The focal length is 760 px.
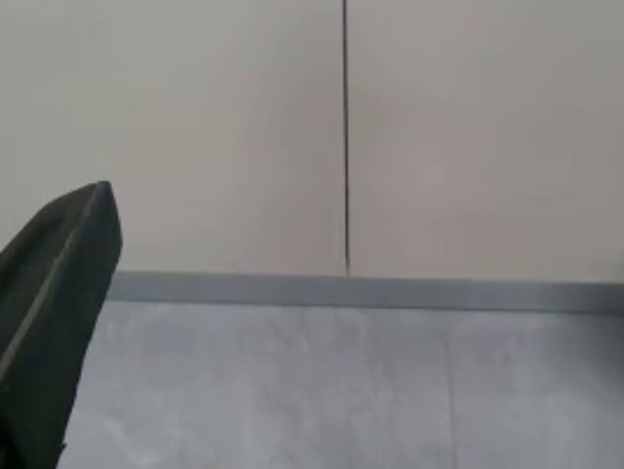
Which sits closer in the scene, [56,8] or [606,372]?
[56,8]

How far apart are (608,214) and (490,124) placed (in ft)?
0.62

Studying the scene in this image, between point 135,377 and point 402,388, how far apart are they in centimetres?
33.7

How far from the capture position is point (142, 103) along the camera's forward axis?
29.88 inches

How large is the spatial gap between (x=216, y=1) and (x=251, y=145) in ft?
0.53

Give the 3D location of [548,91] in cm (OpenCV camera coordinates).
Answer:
(22.7, -13.8, 71.7)

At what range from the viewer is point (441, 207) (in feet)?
2.74

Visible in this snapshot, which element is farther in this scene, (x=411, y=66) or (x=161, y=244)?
(x=161, y=244)

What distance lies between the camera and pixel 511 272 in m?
0.90

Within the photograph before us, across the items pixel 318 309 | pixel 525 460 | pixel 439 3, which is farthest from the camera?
pixel 318 309

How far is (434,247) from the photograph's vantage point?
0.88 meters

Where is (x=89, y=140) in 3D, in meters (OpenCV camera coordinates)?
(-0.230, -0.098, 0.794)

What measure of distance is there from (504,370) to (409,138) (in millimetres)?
354

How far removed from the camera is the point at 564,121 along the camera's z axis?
0.74 meters

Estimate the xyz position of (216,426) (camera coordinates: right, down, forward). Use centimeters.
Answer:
(-11.3, 22.9, 91.0)

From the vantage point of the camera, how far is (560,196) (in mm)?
810

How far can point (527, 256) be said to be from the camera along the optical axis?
0.88 metres

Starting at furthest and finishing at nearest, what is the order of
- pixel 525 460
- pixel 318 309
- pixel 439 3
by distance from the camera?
pixel 318 309
pixel 525 460
pixel 439 3

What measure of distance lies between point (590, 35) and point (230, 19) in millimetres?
327

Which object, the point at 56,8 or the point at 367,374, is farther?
the point at 367,374

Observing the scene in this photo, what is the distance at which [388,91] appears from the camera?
0.73 metres

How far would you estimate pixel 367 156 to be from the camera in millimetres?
791

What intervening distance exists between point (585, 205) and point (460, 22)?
0.883ft
